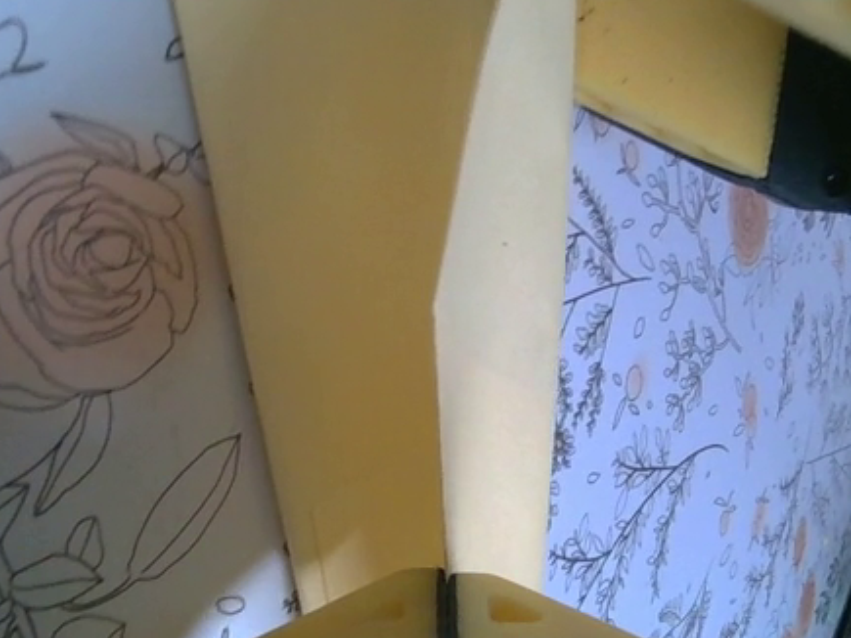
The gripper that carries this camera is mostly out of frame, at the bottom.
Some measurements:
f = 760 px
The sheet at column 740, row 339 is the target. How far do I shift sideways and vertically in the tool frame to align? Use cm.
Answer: Right by 9.9 centimetres, down by 3.9 centimetres
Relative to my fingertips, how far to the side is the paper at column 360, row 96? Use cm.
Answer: Left by 0.9 centimetres
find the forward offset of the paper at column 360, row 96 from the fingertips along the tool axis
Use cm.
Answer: 1.1 centimetres
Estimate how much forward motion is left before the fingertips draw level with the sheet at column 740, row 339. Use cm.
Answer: 15.4 centimetres
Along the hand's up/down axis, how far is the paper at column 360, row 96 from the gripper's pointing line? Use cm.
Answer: Up by 6.0 centimetres
